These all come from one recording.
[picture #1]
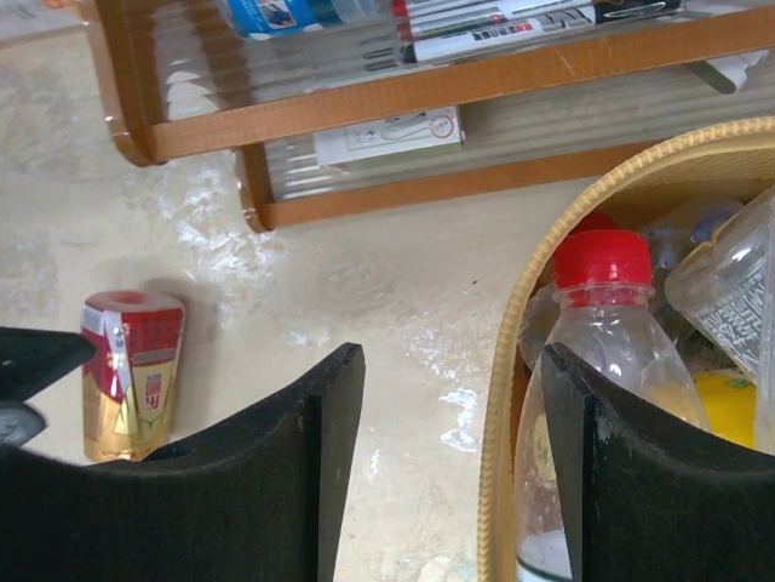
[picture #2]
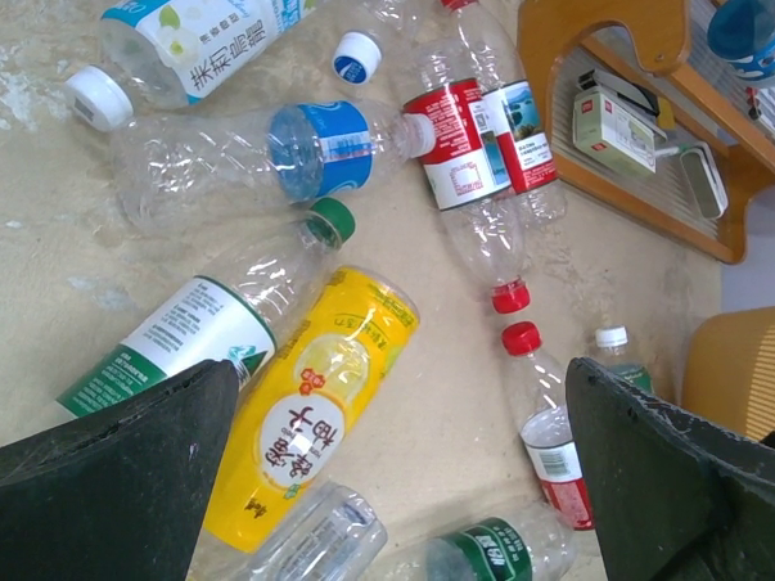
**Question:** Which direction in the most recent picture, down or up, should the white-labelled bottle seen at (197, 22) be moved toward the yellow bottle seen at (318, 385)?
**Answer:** down

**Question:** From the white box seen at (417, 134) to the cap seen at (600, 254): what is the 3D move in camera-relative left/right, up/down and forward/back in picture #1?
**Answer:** 7.5 cm right, 10.7 cm down and 21.8 cm back

